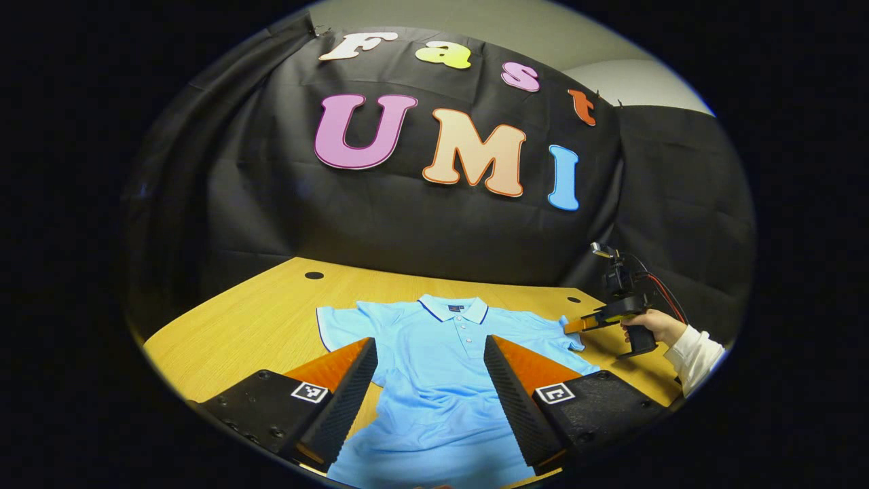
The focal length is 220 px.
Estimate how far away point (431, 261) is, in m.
0.678
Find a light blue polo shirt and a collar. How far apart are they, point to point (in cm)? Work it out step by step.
Light blue polo shirt: pixel (426, 341), depth ≈ 33.5 cm
Collar: pixel (436, 304), depth ≈ 47.5 cm
Difference in the image plane ≈ 3.9 cm
Depth difference = 47.5 − 33.5 = 14.0 cm
Straight-line distance = √(difference in the image plane² + depth difference²) = √(3.9² + 14.0²) = 14.5 cm
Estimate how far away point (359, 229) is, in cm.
63.4
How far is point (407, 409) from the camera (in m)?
0.181
